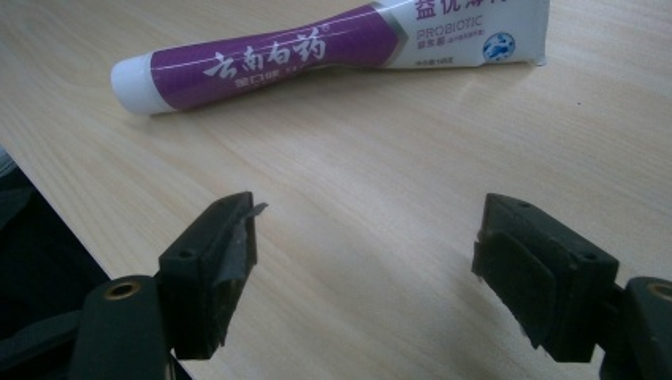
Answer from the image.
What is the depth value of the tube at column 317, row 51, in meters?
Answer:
About 0.142 m
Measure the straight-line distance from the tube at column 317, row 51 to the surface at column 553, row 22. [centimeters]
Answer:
About 11.7 cm
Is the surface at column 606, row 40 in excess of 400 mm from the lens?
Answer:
No
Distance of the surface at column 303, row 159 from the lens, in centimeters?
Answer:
About 15.4 cm
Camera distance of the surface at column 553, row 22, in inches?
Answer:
About 6.5 in
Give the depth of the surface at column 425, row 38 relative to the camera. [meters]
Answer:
About 0.142 m
